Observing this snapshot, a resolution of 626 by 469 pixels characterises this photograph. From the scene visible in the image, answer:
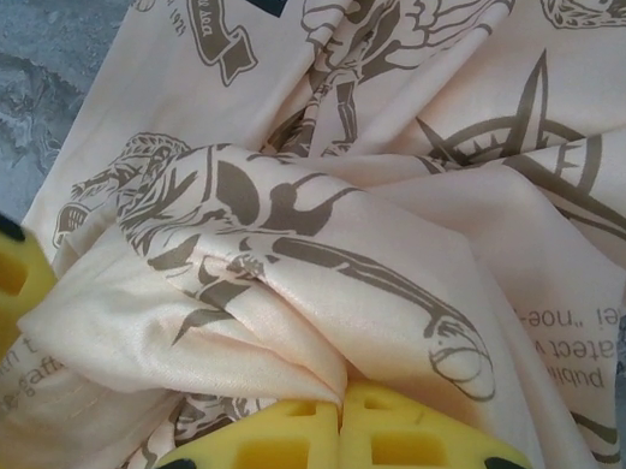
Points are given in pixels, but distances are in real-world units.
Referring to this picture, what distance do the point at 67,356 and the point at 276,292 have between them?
0.049m

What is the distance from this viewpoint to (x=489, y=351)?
8.5cm

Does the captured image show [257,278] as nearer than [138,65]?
Yes

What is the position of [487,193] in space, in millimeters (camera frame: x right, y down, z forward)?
(47, -11, 124)

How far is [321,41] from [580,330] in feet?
0.450

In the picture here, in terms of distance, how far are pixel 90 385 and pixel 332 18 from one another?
0.498ft

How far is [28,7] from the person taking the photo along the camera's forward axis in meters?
0.367

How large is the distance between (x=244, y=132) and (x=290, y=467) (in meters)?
0.156

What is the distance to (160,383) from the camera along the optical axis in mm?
86

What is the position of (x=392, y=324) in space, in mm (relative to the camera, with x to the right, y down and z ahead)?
(14, 15, 79)

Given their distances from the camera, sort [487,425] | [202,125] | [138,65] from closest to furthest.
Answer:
1. [487,425]
2. [202,125]
3. [138,65]

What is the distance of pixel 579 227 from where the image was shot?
0.125m

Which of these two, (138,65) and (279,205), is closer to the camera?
(279,205)

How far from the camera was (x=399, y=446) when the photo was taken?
72 mm

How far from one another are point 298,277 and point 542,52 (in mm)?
122

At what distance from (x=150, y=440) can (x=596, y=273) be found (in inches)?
4.88

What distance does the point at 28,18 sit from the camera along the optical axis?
14.24 inches

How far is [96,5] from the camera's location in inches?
12.45

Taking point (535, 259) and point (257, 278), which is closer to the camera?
point (257, 278)

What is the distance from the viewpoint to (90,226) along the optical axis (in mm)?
243

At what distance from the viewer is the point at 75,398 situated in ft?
0.375

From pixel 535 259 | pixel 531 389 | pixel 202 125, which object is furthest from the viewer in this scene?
pixel 202 125

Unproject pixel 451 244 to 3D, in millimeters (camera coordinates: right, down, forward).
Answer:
(30, 2, 101)
